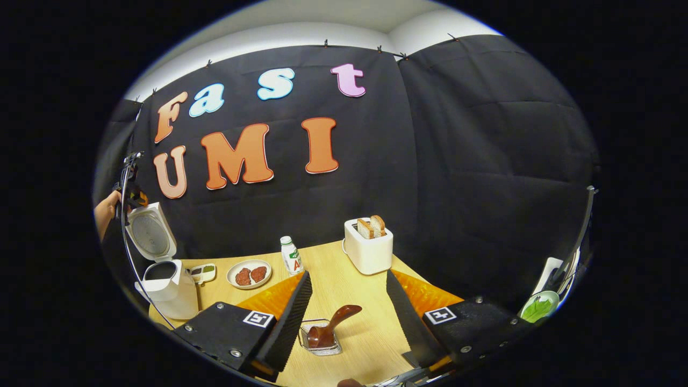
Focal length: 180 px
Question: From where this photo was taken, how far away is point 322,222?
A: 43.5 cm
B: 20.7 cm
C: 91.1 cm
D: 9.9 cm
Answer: C

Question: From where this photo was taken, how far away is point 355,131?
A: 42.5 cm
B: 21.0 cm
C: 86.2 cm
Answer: C

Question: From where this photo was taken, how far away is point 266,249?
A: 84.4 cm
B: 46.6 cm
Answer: A

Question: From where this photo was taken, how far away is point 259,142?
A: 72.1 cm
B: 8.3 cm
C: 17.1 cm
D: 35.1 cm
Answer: A

